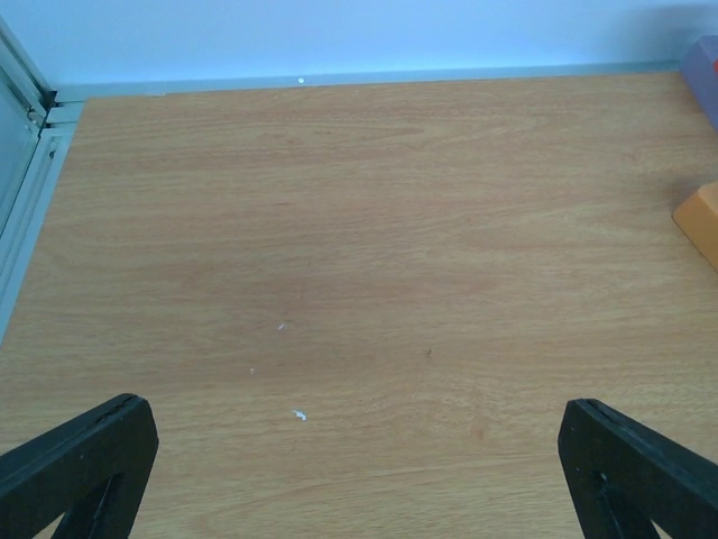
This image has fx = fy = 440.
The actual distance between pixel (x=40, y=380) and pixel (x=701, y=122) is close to 0.572 meters.
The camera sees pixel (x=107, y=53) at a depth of 0.415 meters.
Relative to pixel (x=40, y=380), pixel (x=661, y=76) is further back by 0.156 meters.
